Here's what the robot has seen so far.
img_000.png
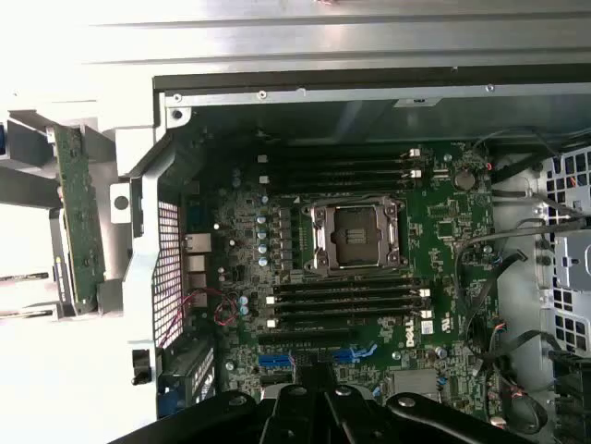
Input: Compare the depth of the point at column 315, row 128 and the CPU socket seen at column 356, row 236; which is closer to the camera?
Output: Going with the point at column 315, row 128.
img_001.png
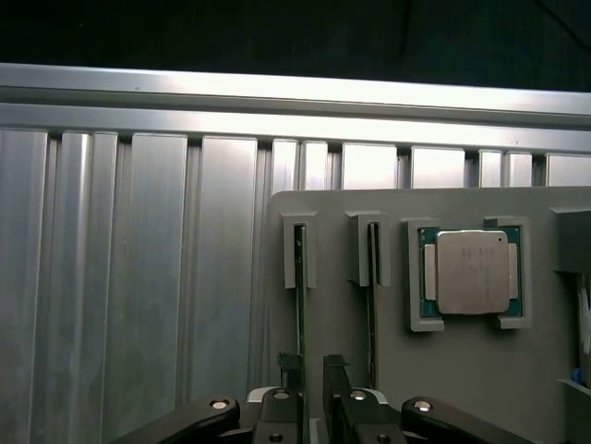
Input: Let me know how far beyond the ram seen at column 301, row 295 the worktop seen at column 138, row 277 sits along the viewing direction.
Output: About 1.2 inches.
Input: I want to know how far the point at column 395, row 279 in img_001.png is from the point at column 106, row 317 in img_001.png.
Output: 6.4 inches
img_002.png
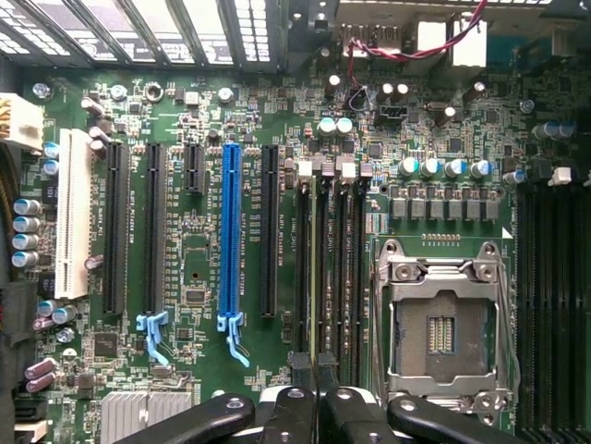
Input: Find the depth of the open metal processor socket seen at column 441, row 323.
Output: It's 7.9 inches away.
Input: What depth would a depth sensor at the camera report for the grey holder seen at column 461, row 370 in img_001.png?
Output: 7.7 inches, roughly.
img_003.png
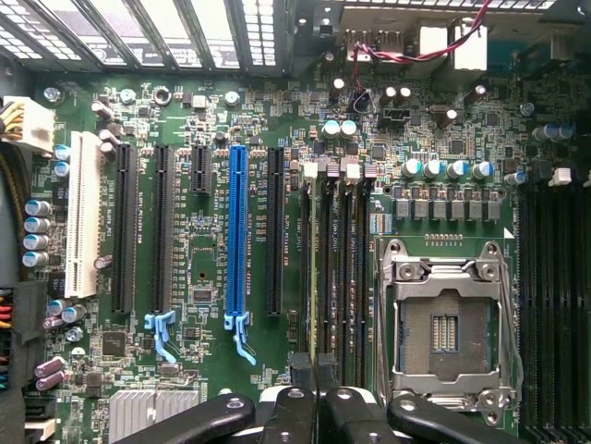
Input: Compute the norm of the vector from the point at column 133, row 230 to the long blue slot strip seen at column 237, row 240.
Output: 2.3 inches
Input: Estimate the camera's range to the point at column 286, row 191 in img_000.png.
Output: It's 14.3 inches away.
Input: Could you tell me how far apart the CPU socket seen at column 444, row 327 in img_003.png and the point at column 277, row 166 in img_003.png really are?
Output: Around 5.1 inches, point to point.
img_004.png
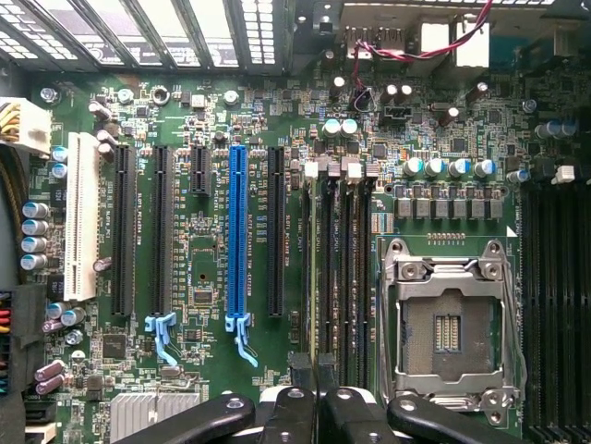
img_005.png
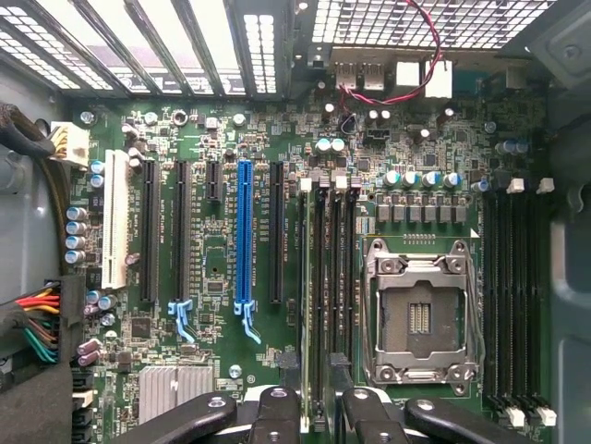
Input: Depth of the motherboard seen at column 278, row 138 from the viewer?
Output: Depth: 9.6 inches.
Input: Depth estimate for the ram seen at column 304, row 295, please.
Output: About 9.4 inches from the camera.
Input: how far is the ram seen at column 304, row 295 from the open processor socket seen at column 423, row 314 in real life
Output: My estimate is 3.2 inches.
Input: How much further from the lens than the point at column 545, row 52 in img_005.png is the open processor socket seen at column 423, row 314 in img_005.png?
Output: Around 1.8 inches deeper.
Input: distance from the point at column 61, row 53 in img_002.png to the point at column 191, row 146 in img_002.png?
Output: Roughly 3.2 inches.
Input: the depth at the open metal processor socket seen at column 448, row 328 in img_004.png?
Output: Somewhere near 7.9 inches.
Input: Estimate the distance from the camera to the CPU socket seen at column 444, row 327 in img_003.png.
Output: The depth is 8.0 inches.
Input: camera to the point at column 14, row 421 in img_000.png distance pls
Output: It's about 14.5 inches away.
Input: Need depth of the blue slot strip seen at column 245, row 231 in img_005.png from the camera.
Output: Close to 9.3 inches.
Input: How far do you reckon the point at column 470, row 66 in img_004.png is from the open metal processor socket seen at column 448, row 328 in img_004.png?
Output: My estimate is 5.4 inches.
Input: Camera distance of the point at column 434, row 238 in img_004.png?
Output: Around 8.1 inches.
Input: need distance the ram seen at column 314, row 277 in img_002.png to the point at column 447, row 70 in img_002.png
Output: roughly 5.0 inches
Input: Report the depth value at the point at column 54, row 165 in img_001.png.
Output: About 8.1 inches.
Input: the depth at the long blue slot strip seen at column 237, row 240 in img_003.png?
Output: Roughly 7.8 inches.
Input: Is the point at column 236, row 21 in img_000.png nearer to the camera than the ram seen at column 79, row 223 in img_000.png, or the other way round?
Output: The ram seen at column 79, row 223 in img_000.png is nearer.
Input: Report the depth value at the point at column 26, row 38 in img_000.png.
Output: Estimated at 15.0 inches.
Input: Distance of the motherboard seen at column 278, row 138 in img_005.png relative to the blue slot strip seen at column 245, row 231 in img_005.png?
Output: They're about 2.6 inches apart.
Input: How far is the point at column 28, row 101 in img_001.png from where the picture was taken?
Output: Its depth is about 8.2 inches.
